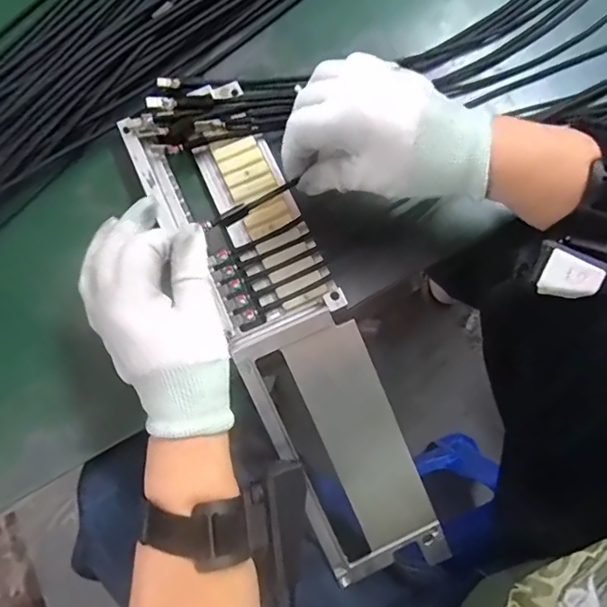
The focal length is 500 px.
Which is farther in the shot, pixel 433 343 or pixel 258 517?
pixel 433 343

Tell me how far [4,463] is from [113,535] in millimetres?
95

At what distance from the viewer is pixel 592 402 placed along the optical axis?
16.33 inches

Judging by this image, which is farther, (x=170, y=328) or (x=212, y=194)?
(x=212, y=194)

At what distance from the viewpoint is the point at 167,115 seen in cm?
38.1

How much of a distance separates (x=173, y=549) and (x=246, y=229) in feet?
0.709

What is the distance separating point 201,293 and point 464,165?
0.171m

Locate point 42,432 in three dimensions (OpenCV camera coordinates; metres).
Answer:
(-0.185, 0.092, 0.358)

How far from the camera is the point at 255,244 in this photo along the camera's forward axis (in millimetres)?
371

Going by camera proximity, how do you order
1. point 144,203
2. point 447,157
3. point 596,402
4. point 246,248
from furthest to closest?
1. point 596,402
2. point 246,248
3. point 144,203
4. point 447,157

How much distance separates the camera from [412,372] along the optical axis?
1057 millimetres

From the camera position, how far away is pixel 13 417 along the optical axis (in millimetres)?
361

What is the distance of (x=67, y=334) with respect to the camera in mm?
378

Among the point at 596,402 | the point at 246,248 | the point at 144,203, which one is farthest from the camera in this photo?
the point at 596,402

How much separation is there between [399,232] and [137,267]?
0.666ft

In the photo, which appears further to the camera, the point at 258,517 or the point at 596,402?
the point at 596,402

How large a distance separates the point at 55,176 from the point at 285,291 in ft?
0.663

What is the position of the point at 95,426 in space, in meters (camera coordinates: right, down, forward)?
(-0.147, 0.087, 0.358)

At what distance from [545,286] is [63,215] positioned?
345 mm

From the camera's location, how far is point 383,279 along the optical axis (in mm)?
400

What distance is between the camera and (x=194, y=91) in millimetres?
390

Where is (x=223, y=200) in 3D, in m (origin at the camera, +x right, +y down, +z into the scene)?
(-0.060, -0.078, 0.381)

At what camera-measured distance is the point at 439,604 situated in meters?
0.444
